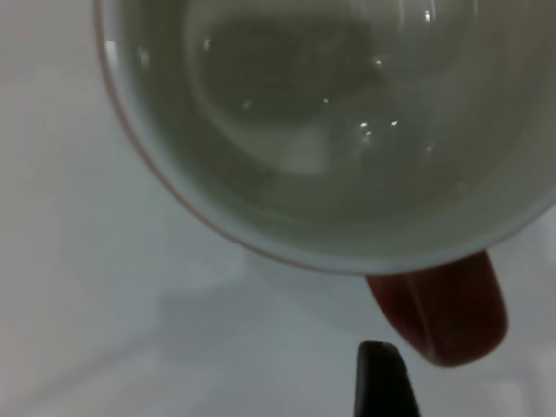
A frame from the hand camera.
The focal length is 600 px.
What's the camera depth reading for the spot at pixel (50, 234) in cm?
Approx. 17.4cm.
How far from the camera would you say the spot at pixel (221, 22) is in cm?
Approx. 16.8cm.
How far apart, point to point, are the spot at pixel (61, 208) and the spot at pixel (17, 36) in cm?
Approx. 4.8cm.
Between the spot at pixel (221, 22) and the spot at pixel (50, 234), how far is it in cm?
Approx. 7.8cm.
